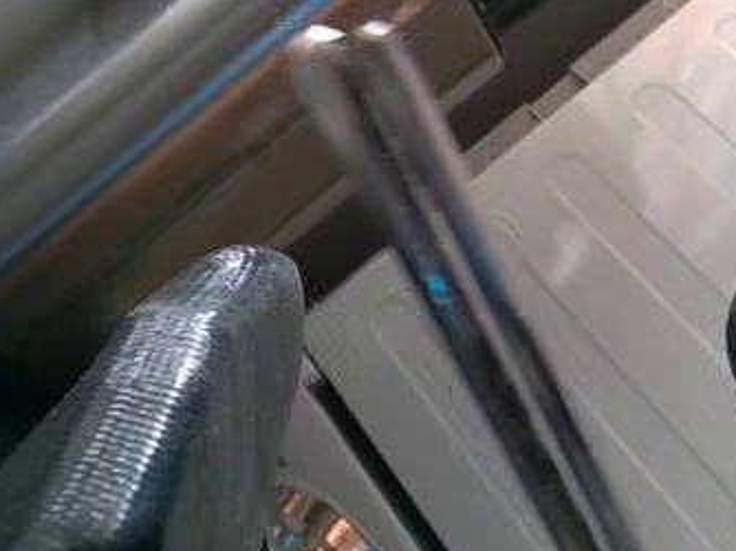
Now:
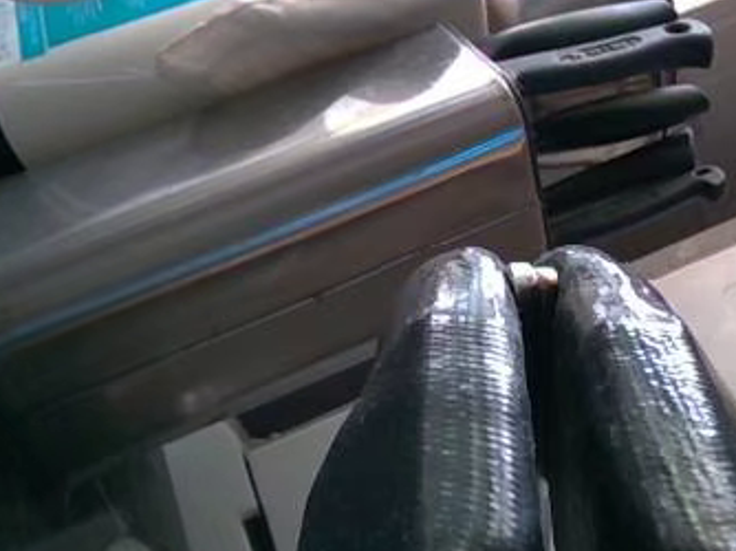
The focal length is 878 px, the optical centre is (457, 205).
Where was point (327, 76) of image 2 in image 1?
out of view
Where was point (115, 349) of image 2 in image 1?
[81, 265]
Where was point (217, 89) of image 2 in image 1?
out of view
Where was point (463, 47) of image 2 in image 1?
out of view
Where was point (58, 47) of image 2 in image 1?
out of view
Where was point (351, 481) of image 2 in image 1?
on the gripper
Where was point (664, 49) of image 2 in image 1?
out of view
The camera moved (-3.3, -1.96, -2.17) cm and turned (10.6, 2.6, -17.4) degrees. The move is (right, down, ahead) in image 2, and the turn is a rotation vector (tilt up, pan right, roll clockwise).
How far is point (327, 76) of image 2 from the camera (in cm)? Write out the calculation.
In image 1: out of view, so can't triangulate
Depth by eye ≈ 40.1 cm
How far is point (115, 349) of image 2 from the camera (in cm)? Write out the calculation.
In image 1: (81, 265)
Lens distortion: small
Without the rotation = (81, 265) rotated by (-10.6, -2.6, 17.4) degrees = (0, 305)
Disparity in x = 0 - 115 = -115 px
Pixels from centre = 0 - 457 = -457 px
Depth = (focal length * move right - pixels from centre * move ahead) / disparity = (878 * (-3.3) - (-457) * (-2.17)) / (-115) = (-2897.4 - 991.69) / (-115) = -3889.09 / (-115) = 33.8 cm
